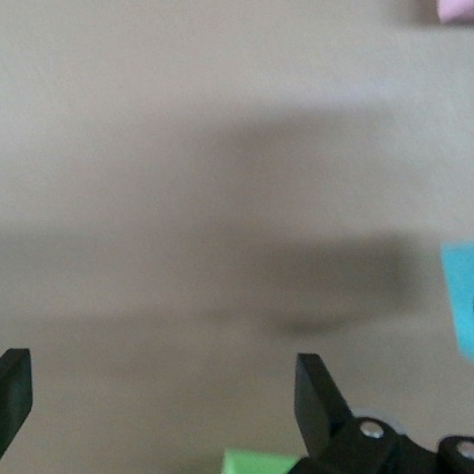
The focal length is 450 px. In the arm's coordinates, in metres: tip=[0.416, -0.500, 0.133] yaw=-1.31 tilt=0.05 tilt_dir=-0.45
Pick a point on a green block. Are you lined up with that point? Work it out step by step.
Green block: pixel (261, 462)
Spot straight below the gripper: (170, 288)
Offset right in the image ≈ 0.059 m
Offset up in the image ≈ -0.121 m
Image right, in the arm's axes = (cos(yaw), sin(yaw)) = (cos(-1.31), sin(-1.31)) = (0.258, -0.966)
Image up, in the arm's axes = (-sin(yaw), cos(yaw)) = (0.966, 0.258)
Move = offset right × image right + offset up × image up = 0.059 × (0.258, -0.966) + (-0.121) × (0.966, 0.258) = (-0.102, -0.088) m
Goal = tip + move = (0.416, -0.500) + (-0.102, -0.088) = (0.314, -0.588) m
Distance to move = √((-0.102)² + (-0.088)²) = 0.135 m
Lined up (within 0.02 m)? 0.135 ≥ 0.02, so no
